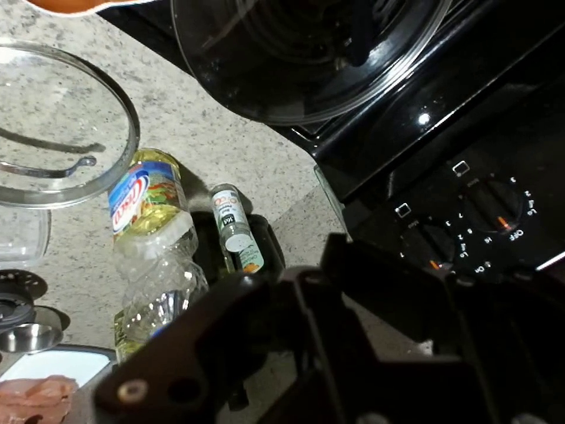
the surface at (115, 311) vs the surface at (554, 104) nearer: the surface at (554, 104)
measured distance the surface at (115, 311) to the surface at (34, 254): 243 mm
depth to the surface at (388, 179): 520 mm
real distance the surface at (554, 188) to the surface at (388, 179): 171 mm
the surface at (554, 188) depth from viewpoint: 396 mm
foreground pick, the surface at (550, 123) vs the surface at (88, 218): the surface at (550, 123)
